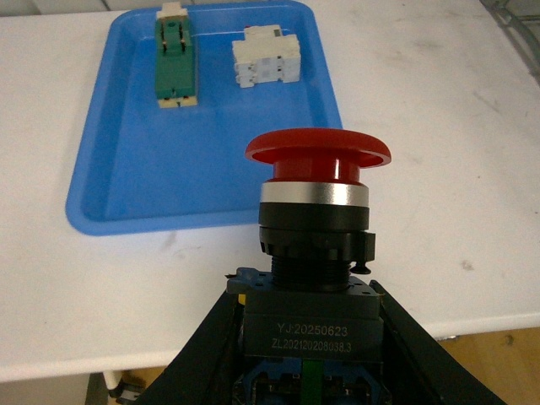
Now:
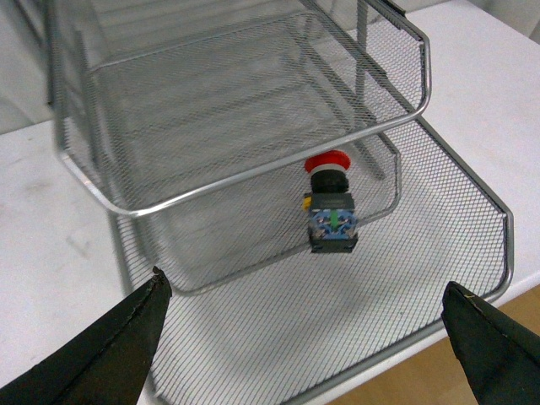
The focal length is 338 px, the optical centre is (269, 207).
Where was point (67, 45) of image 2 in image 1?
out of view
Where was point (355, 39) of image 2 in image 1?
out of view
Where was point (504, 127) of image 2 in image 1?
out of view
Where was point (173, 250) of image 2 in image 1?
hidden
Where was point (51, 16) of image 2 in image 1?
out of view
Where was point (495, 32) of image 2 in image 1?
out of view
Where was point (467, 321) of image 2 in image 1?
on the gripper
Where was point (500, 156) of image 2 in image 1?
out of view
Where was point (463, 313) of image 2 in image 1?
on the gripper
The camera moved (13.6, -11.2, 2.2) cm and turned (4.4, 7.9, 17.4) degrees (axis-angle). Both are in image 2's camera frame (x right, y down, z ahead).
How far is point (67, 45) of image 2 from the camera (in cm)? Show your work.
Same point in image 1: out of view, so can't triangulate
Depth ≈ 29.4 cm
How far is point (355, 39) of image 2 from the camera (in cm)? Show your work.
Same point in image 1: out of view, so can't triangulate
Depth ≈ 33.5 cm
